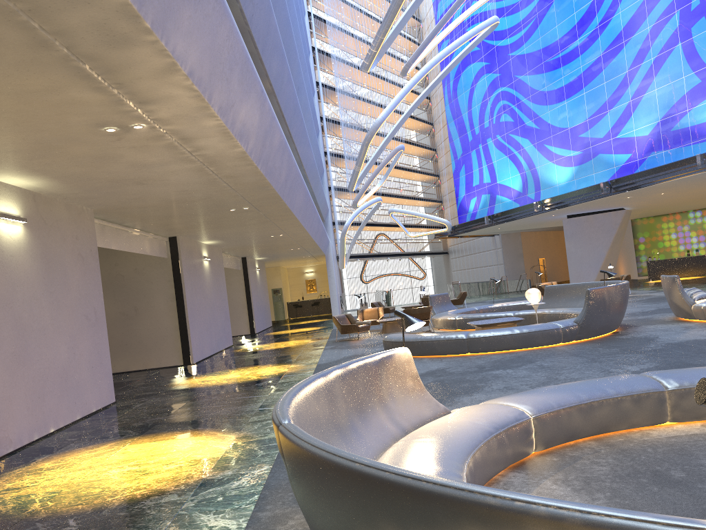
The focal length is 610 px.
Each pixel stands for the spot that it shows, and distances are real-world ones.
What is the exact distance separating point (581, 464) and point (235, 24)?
503cm

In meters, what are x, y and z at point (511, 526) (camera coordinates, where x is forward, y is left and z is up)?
(1.42, -0.37, -0.56)

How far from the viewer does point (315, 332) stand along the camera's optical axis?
75.7 feet

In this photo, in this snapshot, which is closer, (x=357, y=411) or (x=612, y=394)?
(x=357, y=411)

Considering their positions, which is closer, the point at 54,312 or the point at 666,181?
the point at 54,312

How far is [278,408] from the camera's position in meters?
2.94

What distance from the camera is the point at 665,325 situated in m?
12.6

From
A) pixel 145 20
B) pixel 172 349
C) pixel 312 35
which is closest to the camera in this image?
pixel 145 20

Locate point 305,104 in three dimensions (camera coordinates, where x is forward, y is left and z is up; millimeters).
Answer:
(24485, 1892, 7260)

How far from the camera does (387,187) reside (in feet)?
171

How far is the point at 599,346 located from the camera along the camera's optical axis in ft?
34.8

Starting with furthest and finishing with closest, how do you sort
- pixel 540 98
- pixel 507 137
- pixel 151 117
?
1. pixel 507 137
2. pixel 540 98
3. pixel 151 117

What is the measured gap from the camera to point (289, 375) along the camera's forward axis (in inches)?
461

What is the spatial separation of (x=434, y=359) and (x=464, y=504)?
10143mm

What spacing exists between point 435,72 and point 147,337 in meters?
49.1

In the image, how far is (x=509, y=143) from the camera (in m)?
35.2

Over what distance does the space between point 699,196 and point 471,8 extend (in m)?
15.3

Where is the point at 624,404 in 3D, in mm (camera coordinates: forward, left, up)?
(5197, -2313, -1004)

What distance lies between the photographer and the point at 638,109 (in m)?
25.9

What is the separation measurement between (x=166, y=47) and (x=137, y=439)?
4.81m

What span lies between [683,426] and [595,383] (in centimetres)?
79

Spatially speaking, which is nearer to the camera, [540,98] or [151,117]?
[151,117]

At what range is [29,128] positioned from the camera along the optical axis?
5990 millimetres
